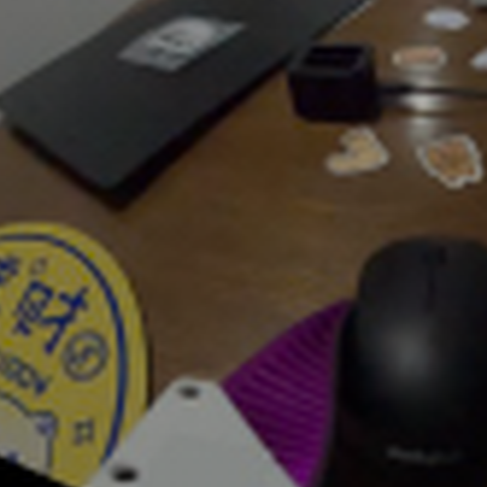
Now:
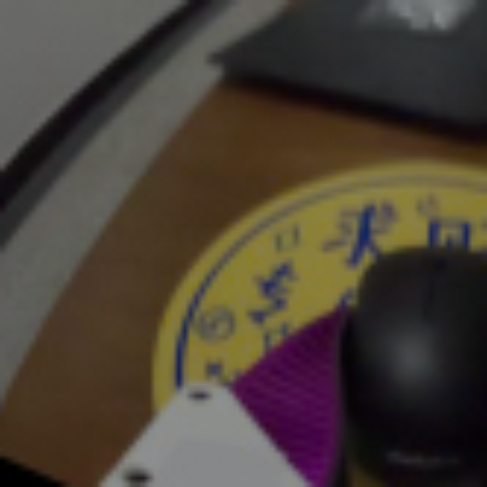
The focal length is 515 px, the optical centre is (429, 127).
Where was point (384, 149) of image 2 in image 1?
[48, 205]
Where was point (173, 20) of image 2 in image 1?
hidden
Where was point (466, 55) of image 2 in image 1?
[164, 103]
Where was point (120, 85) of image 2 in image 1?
hidden
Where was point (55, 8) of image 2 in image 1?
[22, 7]
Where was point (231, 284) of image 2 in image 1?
out of view
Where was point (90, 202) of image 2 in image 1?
hidden
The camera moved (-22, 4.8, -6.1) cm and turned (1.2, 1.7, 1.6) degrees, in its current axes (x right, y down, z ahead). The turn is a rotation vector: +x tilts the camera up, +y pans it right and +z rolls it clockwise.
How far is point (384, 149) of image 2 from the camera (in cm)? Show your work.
Same point in image 1: (48, 205)
Lens distortion: too large to triangulate
Depth by eye ≈ 30.8 cm
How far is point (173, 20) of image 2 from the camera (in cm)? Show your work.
Same point in image 1: hidden, so can't triangulate
Depth by eye ≈ 213.7 cm
